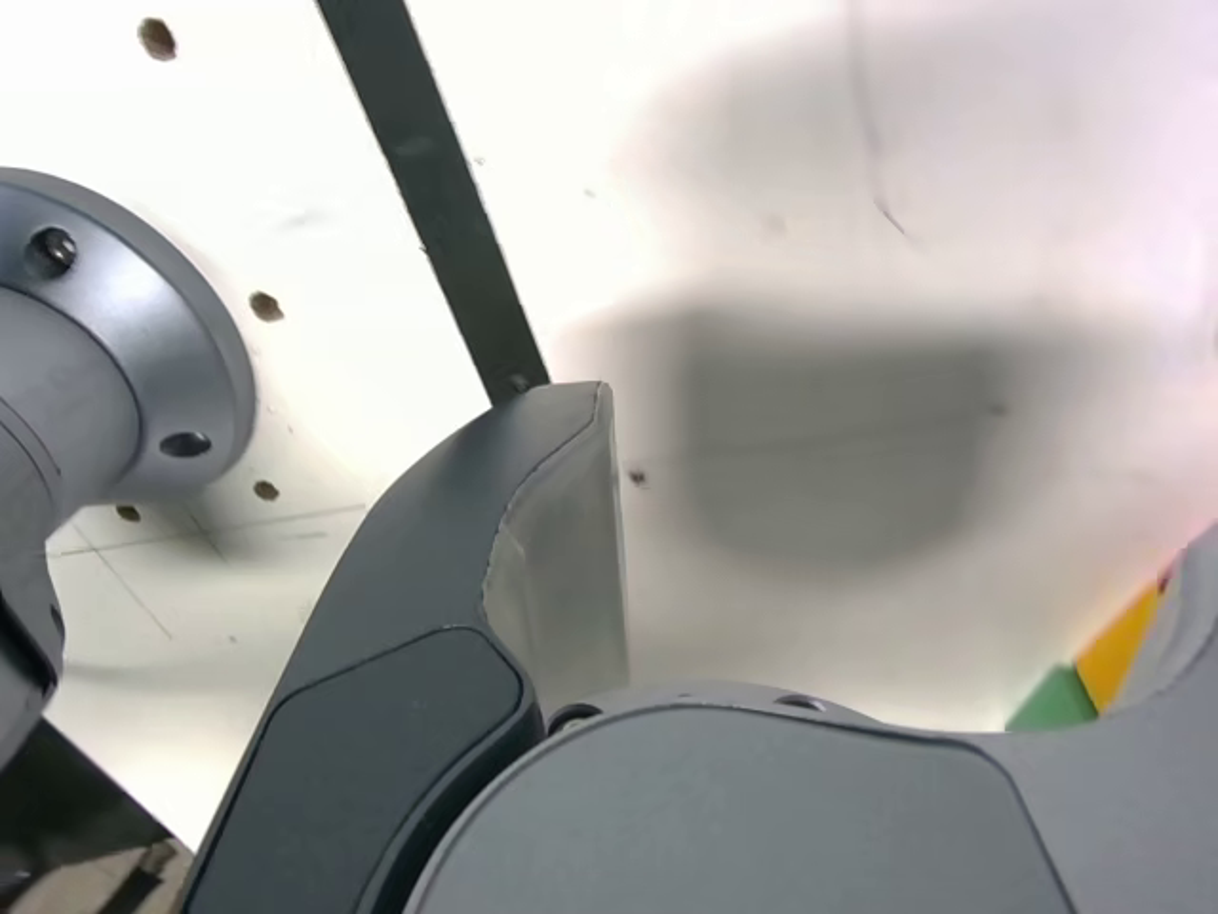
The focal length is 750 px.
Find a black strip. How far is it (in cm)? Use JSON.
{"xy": [373, 37], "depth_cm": 16.5}
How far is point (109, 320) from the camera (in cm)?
19.5
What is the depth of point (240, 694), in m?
0.323
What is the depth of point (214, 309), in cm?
20.7
